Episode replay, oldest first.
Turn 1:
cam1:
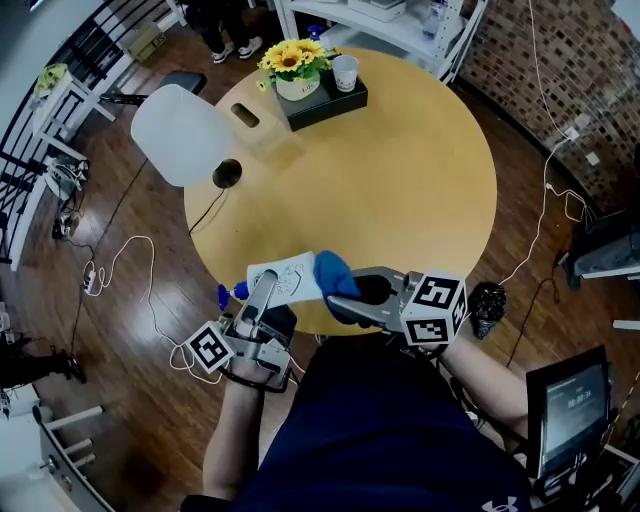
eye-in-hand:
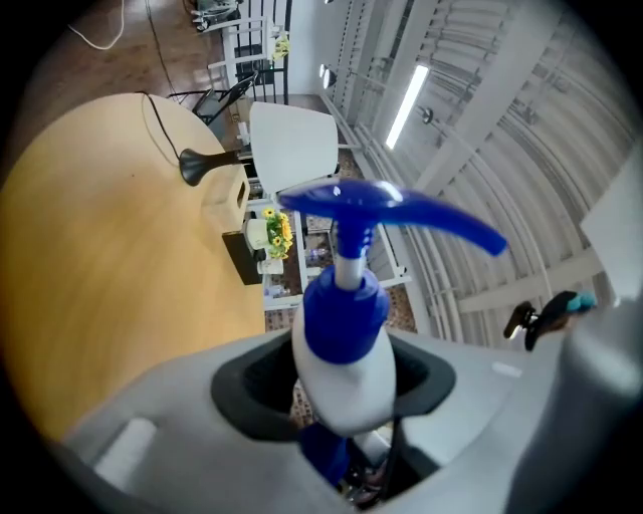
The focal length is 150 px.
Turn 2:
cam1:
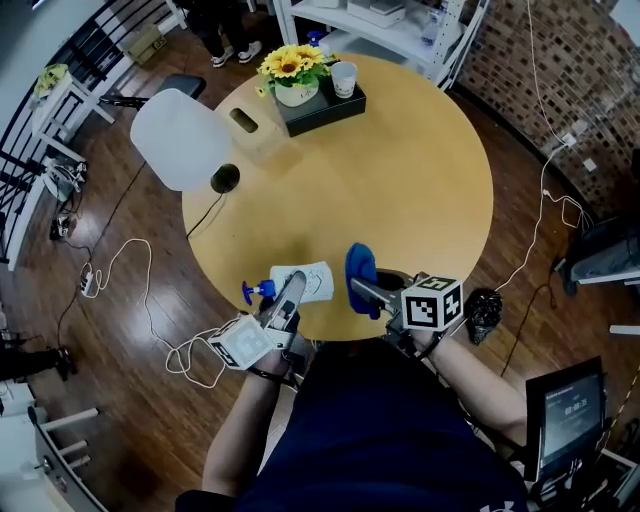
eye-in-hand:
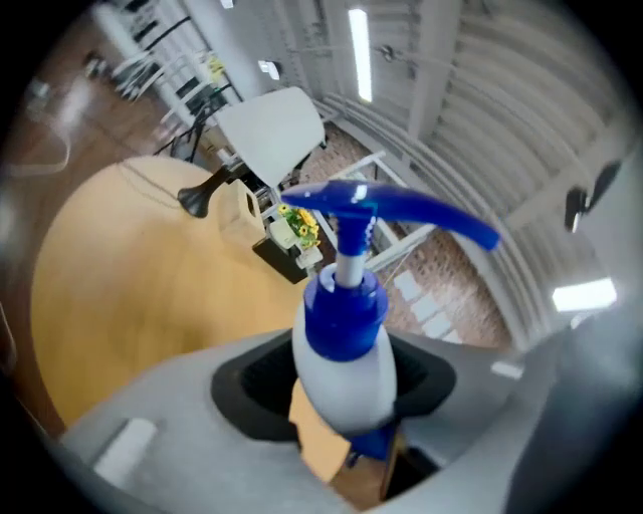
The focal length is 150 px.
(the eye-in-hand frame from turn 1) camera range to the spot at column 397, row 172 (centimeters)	213
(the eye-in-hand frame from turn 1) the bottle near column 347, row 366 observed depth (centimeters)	7
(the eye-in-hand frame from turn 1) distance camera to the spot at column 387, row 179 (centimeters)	232
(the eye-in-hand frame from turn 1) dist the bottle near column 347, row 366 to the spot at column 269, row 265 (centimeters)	59
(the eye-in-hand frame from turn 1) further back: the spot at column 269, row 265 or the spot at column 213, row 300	spot at column 269, row 265
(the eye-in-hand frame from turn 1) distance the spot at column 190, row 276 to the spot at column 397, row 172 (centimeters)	269
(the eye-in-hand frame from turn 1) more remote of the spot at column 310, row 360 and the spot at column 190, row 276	spot at column 190, row 276
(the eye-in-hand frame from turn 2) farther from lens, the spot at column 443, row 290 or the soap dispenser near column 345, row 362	spot at column 443, row 290
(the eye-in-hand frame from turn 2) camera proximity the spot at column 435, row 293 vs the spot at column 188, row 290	spot at column 188, row 290
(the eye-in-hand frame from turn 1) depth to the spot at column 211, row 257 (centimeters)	39
